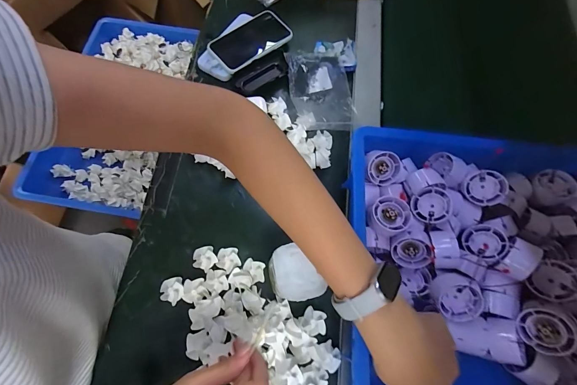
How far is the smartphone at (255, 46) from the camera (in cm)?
53.2
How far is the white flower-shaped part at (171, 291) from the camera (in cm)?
38.7
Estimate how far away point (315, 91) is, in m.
0.480
